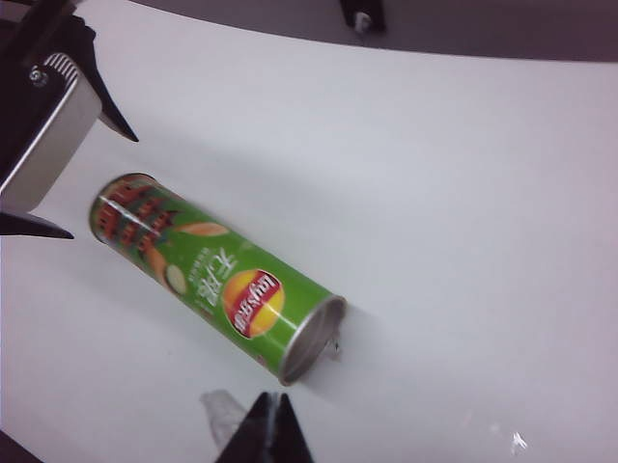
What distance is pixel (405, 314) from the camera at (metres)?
0.324 metres.
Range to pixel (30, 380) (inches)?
15.2 inches.
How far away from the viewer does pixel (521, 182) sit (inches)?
13.3 inches.
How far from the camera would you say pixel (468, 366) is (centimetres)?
30.0 centimetres.
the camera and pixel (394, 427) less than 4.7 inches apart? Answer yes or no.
No.
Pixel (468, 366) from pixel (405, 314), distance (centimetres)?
5.4 centimetres.
